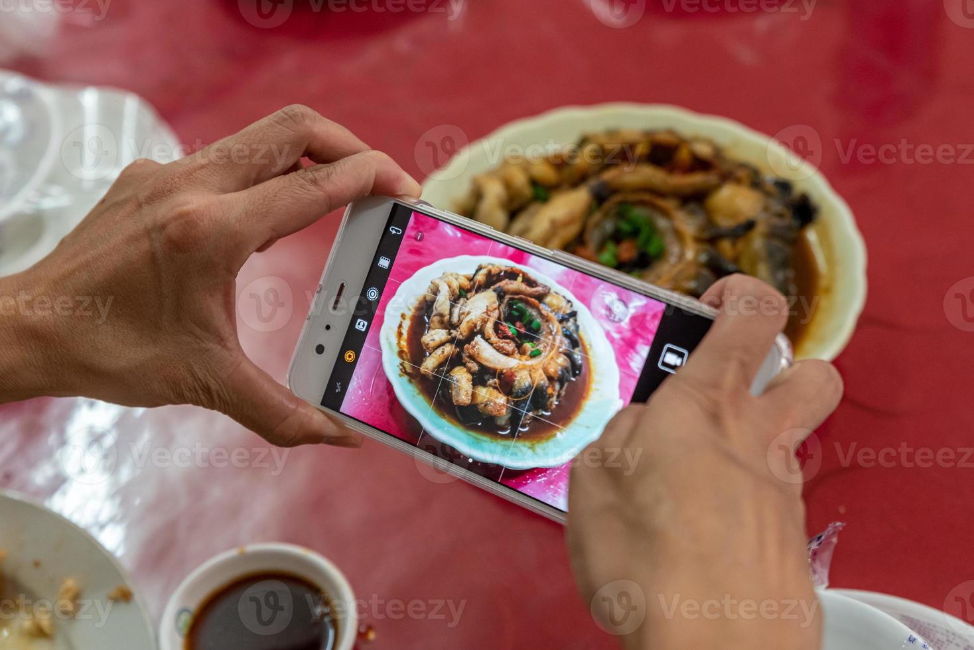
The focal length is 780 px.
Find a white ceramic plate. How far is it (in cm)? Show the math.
Position in the image: (734, 142)
Edge pixels: (505, 127), (863, 255)
Size in the image = √((863 − 505)² + (255 − 127)²) = 380 px
Actual size ≈ 18.4 cm
Depth = focal length × actual size ÷ size in the image = 780 × 18.4 ÷ 380 = 37.8 cm
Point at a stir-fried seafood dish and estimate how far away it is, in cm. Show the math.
Position in the image: (655, 211)
Edge pixels: (474, 182), (803, 241)
Size in the image = √((803 − 474)² + (241 − 182)²) = 334 px
Actual size ≈ 16.8 cm
Depth = focal length × actual size ÷ size in the image = 780 × 16.8 ÷ 334 = 39.2 cm
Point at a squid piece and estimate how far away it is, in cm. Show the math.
Position in the image: (661, 180)
Edge pixels: (601, 176), (720, 183)
Size in the image = √((720 − 601)² + (183 − 176)²) = 119 px
Actual size ≈ 6.0 cm
Depth = focal length × actual size ÷ size in the image = 780 × 6.0 ÷ 119 = 39.3 cm
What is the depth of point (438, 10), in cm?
47.3
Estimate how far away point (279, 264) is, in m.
0.416
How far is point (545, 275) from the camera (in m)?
0.304
